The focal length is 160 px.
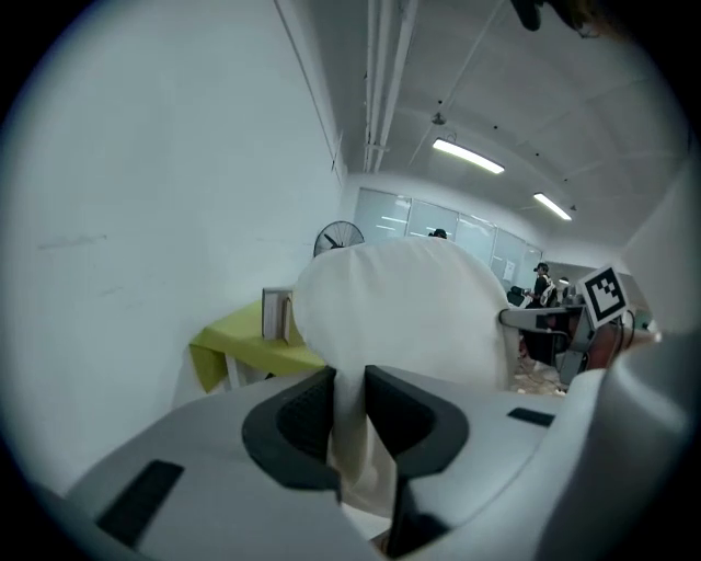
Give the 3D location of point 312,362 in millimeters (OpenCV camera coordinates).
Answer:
(-114, 240, 462)

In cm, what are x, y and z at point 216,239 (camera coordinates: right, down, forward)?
(-51.7, -16.5, 52.2)

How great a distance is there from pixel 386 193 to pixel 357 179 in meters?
0.684

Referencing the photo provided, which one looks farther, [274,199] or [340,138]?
[340,138]

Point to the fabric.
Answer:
(405, 307)

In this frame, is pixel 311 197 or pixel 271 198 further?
pixel 311 197

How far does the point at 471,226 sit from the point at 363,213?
253.6 cm

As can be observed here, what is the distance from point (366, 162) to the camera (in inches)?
107.72

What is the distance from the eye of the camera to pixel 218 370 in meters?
0.537

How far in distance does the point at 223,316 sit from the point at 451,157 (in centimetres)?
473.1

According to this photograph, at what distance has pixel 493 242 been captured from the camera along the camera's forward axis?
3218 mm

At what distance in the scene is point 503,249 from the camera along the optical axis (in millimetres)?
3213

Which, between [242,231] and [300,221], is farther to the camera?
[300,221]

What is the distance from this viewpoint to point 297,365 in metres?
0.454

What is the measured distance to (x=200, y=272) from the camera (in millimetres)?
475

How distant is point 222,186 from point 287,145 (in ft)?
1.921

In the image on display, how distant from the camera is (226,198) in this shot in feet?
1.689

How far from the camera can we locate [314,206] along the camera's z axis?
163.0 cm
